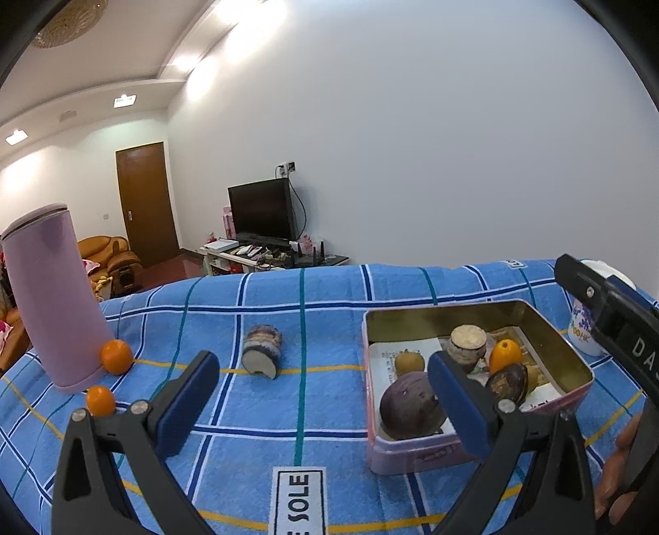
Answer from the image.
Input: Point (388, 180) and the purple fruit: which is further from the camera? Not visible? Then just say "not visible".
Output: point (388, 180)
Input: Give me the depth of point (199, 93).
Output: roughly 219.6 cm
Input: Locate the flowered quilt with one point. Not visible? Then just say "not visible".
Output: not visible
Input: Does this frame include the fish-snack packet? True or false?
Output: false
